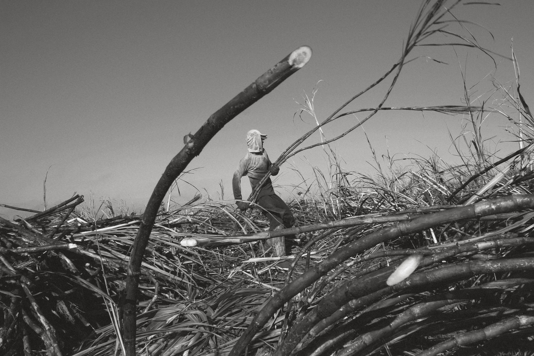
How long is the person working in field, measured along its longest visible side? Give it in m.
About 1.60 m
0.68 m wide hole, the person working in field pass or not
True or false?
True
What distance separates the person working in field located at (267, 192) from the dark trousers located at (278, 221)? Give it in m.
About 0.63 m
